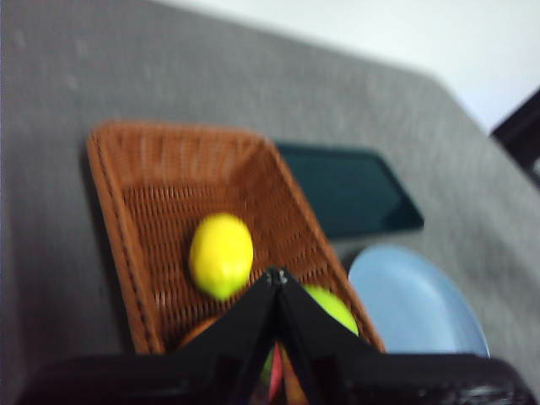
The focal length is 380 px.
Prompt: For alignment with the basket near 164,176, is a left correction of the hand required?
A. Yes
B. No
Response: A

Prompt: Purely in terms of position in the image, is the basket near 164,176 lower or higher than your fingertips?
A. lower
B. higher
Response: B

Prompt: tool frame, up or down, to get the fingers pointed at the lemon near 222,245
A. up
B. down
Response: B

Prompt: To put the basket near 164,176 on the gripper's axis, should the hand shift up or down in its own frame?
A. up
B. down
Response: B

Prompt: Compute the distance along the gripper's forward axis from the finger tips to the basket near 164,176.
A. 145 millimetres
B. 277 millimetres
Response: B

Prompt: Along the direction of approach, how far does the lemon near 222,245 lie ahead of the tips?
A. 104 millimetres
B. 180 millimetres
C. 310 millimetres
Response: B

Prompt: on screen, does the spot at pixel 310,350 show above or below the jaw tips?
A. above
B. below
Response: B

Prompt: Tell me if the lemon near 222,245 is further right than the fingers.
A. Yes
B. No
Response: B

